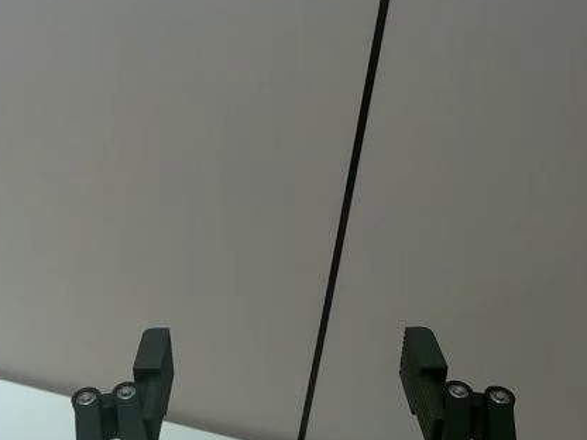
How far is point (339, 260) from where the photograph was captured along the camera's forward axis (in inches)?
11.98

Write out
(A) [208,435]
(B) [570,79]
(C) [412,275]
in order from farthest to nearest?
(A) [208,435], (C) [412,275], (B) [570,79]

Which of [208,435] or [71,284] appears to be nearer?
[71,284]

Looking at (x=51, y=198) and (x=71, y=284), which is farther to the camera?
(x=71, y=284)

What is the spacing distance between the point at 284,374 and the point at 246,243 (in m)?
0.091

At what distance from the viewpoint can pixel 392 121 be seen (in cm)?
27.0

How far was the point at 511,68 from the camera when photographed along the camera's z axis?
254 millimetres

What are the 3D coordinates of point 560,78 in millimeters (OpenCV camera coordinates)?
(117, -62, 253)

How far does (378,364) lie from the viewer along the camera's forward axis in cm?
32.7

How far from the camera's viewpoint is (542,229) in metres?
0.281

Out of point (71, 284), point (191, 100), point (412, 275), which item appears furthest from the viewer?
point (71, 284)

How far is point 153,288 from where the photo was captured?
330mm

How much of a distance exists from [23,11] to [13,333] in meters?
0.212

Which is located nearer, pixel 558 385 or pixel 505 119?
pixel 505 119

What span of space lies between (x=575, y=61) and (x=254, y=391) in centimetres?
25.1

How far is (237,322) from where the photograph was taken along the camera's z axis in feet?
1.085

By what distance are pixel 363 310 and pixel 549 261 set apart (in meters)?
0.098

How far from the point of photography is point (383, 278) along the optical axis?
304mm

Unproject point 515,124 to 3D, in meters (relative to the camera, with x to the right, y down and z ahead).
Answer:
(0.102, -0.044, 0.263)

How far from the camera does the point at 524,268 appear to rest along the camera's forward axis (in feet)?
0.953

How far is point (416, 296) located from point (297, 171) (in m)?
0.095

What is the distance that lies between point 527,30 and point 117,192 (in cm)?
21.9

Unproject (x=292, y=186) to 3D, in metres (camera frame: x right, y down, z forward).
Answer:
(-0.001, -0.017, 0.291)
